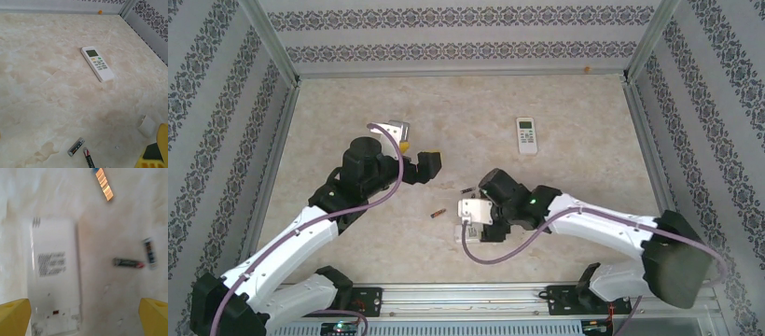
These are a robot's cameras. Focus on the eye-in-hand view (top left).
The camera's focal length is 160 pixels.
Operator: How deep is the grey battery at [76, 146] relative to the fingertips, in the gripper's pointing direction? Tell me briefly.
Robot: Something like 0.148m.
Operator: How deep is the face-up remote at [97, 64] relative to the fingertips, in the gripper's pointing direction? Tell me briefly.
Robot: Something like 0.376m.
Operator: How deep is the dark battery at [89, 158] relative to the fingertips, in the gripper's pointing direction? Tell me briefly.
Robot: Something like 0.136m.
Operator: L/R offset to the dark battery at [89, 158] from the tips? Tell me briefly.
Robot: Looks like 0.022m to the right.
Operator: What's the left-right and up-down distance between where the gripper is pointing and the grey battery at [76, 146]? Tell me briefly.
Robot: About 0.003m to the left and 0.198m down.
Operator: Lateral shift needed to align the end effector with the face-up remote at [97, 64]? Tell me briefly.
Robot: About 0.060m to the right.
